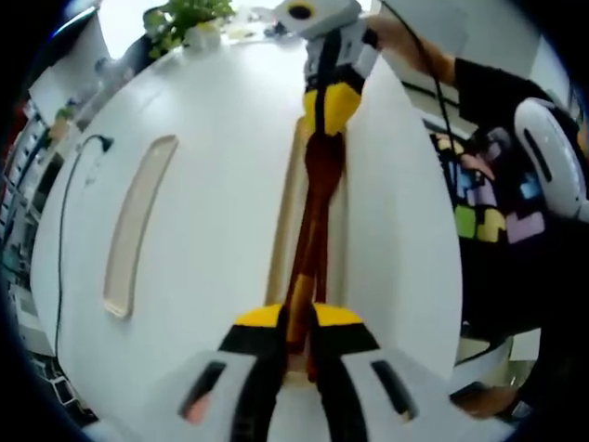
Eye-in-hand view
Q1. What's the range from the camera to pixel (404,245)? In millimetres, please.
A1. Approximately 145 millimetres.

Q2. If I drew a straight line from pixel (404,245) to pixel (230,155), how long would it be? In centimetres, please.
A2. Approximately 19.3 centimetres.

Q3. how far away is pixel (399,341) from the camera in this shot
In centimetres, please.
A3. Approximately 11.2 centimetres.

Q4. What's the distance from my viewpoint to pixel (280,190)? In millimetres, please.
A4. Approximately 172 millimetres.

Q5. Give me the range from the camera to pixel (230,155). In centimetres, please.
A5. Approximately 19.6 centimetres.

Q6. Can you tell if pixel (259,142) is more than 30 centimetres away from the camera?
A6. No.

